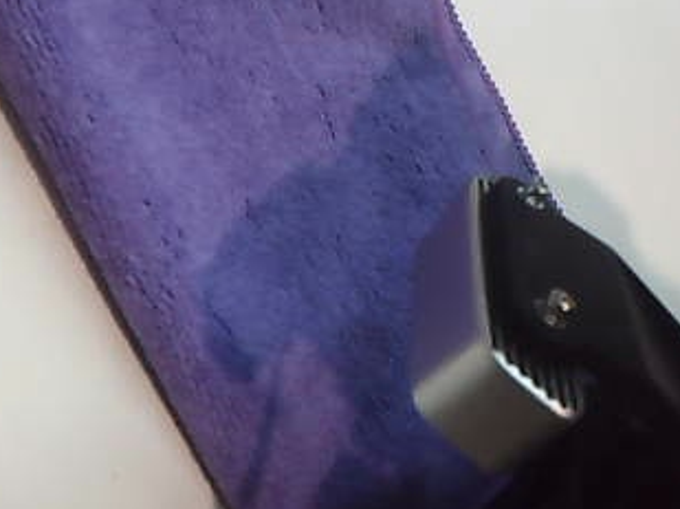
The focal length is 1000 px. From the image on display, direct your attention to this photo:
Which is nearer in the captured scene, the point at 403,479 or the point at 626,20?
the point at 403,479

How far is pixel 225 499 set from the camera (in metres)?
0.270

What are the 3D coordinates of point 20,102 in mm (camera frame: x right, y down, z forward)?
(-77, -37, 236)

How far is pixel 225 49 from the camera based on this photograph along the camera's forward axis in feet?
0.896

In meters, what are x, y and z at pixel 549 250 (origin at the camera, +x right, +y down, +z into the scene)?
(0.041, -0.001, 0.203)

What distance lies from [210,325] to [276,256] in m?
0.031

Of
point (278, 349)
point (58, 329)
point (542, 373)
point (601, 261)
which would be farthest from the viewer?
point (278, 349)

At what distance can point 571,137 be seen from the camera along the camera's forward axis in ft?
1.197

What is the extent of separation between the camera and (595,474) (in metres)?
0.227

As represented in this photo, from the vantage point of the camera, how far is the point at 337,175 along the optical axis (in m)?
0.297

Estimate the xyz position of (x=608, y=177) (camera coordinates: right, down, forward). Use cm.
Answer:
(9.6, -2.8, 37.6)

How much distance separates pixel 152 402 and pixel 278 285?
0.049 m

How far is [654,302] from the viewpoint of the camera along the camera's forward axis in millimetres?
228

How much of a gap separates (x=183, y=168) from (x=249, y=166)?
0.86 inches

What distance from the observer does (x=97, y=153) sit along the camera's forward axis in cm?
24.7

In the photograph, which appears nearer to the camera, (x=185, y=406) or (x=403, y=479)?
(x=185, y=406)

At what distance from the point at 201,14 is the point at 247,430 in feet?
0.371

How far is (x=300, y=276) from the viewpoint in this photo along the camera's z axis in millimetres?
287

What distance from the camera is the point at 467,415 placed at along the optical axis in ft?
0.637

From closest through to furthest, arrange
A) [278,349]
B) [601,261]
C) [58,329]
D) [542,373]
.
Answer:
[542,373]
[601,261]
[58,329]
[278,349]

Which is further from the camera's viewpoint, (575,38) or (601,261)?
(575,38)

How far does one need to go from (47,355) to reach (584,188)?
20.8 cm

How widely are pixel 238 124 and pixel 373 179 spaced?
0.049 m
